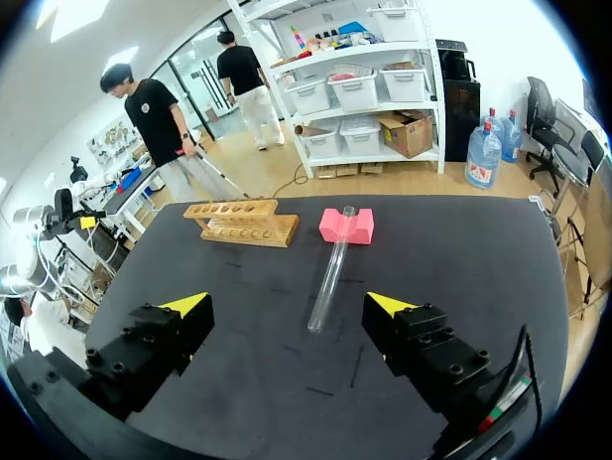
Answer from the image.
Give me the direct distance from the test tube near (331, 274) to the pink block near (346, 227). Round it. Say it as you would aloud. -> eight centimetres
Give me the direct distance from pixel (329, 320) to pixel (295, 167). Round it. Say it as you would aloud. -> one hundred ninety-five centimetres
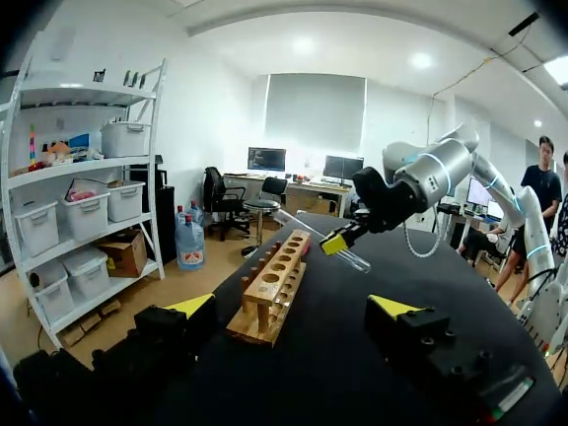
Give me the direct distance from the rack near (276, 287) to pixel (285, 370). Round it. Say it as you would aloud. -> eleven centimetres
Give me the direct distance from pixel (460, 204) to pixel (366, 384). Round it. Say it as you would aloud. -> two hundred sixty-seven centimetres
